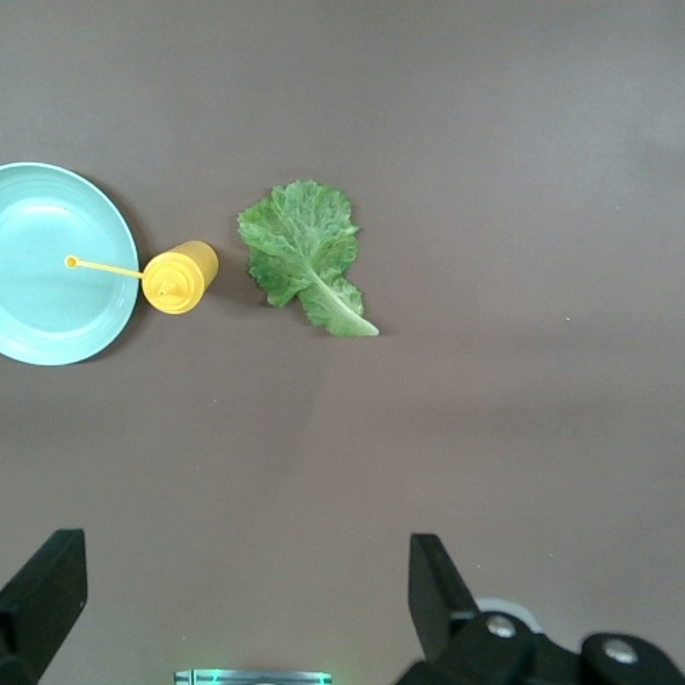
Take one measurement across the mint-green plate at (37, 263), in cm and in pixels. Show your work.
True size ≈ 20.0 cm
Edges: (38, 163), (38, 364)
Size in the image = 364 - 163 = 201 px
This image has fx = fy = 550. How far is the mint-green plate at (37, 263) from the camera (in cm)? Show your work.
Depth = focal length · true size / size in the image = 550 · 20.0 / 201 = 54.7 cm
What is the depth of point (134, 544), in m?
0.641
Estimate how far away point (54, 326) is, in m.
0.573
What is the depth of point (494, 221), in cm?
54.9
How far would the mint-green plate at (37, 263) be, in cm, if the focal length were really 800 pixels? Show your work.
Depth = focal length · true size / size in the image = 800 · 20.0 / 201 = 79.6 cm
